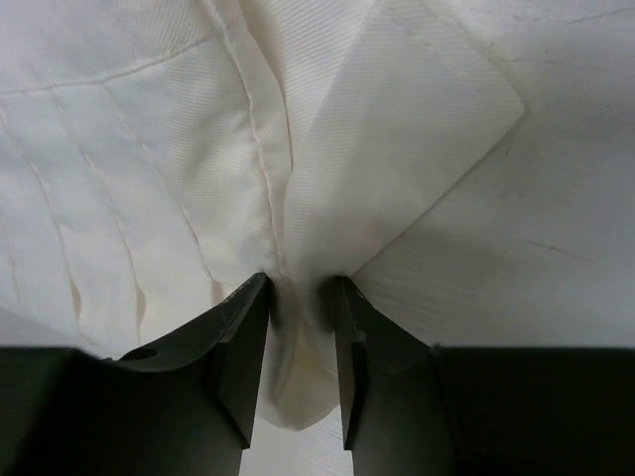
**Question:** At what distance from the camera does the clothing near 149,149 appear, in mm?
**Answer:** 152 millimetres.

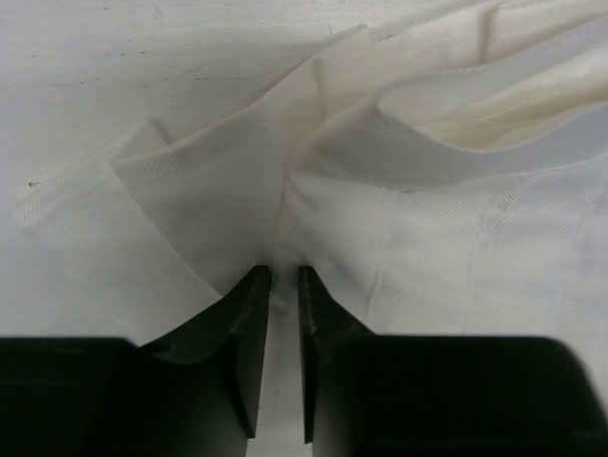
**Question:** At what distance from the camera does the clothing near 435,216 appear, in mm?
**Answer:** 144 millimetres.

